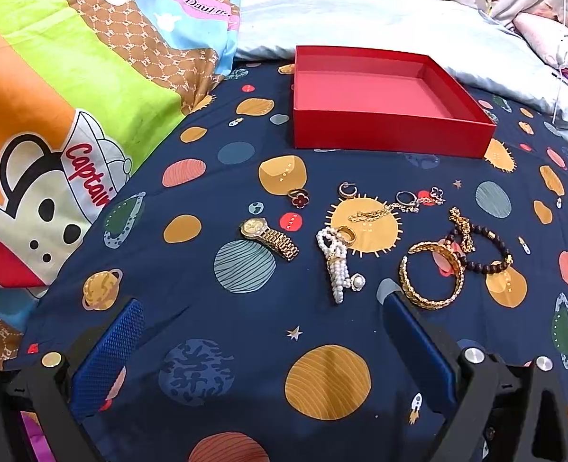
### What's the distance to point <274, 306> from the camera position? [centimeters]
20.4

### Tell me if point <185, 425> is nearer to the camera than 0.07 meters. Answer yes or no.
No

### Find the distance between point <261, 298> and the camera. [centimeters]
20.9

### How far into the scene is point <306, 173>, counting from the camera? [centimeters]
28.5

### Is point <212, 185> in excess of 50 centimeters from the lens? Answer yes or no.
No

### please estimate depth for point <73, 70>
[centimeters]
21.9

